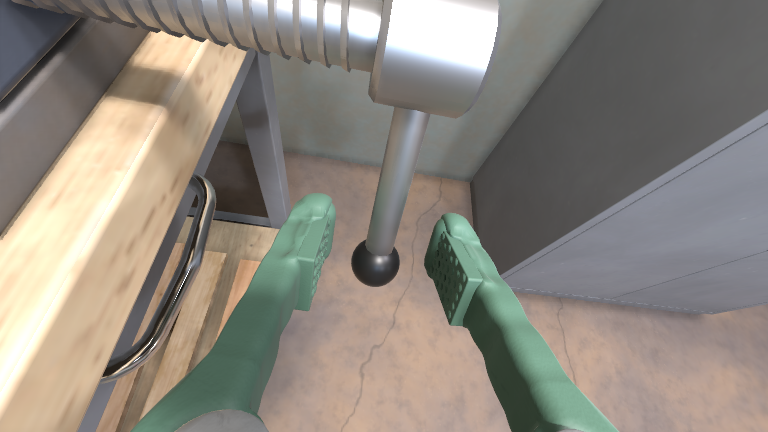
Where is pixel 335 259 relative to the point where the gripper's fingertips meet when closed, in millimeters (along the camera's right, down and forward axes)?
(-159, 135, 907)

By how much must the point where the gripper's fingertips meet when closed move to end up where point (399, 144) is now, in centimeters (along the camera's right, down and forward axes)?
(0.6, -3.2, -3.3)

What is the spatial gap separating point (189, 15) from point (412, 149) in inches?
2.73

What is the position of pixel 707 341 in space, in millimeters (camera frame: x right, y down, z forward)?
(1184, 459, 1157)

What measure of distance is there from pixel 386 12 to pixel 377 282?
9.5 centimetres

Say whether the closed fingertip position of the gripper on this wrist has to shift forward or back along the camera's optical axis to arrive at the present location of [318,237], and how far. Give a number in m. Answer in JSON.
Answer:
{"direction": "back", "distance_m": 0.030}

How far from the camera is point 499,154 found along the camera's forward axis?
1.071 m

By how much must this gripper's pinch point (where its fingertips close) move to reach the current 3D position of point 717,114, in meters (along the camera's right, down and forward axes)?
(0.466, -0.150, 0.305)

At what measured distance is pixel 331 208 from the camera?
12.2 centimetres

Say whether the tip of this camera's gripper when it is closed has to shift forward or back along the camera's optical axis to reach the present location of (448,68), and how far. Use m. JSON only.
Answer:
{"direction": "back", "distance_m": 0.056}

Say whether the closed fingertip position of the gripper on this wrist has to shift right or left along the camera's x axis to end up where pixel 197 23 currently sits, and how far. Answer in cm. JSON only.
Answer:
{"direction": "left", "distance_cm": 4.7}

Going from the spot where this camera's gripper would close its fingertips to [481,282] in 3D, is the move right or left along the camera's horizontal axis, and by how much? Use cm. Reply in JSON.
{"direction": "right", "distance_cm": 3.2}

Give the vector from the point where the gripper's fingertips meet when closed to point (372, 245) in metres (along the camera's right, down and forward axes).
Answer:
(-0.004, 0.004, -0.007)

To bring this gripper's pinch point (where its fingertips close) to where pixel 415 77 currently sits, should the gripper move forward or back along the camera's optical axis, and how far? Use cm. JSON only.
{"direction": "back", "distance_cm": 5.4}

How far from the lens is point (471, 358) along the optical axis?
3.192 feet

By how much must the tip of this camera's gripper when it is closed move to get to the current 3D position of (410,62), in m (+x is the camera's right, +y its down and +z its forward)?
(0.007, -0.047, -0.057)

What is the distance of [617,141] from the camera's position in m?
0.600

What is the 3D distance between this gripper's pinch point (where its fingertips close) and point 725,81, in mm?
593

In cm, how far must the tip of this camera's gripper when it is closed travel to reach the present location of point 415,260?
97.6
